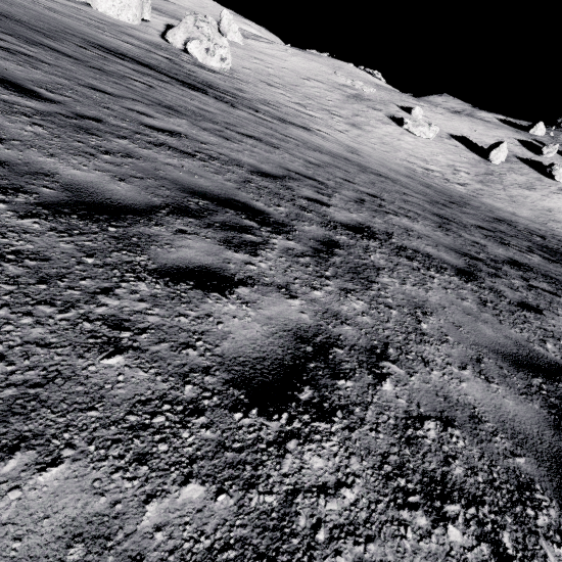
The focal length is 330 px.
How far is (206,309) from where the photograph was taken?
224cm

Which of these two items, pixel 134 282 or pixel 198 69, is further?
pixel 198 69

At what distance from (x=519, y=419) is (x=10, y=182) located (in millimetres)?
4513

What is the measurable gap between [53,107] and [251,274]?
14.0 ft

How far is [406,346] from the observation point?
9.52ft

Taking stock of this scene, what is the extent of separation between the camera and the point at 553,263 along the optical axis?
11.7 m

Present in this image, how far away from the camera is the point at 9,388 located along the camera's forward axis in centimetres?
133

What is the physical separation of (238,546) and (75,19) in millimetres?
24907

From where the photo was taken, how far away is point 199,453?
143 centimetres

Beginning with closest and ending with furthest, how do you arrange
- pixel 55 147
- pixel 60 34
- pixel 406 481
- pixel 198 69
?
pixel 406 481 < pixel 55 147 < pixel 60 34 < pixel 198 69

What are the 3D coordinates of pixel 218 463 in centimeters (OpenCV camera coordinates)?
(-27, 79, 143)

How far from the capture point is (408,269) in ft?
15.9

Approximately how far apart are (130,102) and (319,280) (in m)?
6.57

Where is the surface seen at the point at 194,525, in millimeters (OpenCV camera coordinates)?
(-317, 892, 1213)

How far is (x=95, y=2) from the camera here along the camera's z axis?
77.7 feet

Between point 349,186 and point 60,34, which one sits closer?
point 349,186

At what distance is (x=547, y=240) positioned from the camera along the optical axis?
17.7 meters

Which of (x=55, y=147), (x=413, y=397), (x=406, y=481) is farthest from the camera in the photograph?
(x=55, y=147)

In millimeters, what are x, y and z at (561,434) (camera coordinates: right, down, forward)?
(2286, 1249, 2729)

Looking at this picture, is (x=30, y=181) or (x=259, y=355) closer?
(x=259, y=355)

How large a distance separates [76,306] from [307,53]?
2185 inches

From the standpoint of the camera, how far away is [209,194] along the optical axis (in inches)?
165

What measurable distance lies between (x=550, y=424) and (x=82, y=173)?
485 centimetres
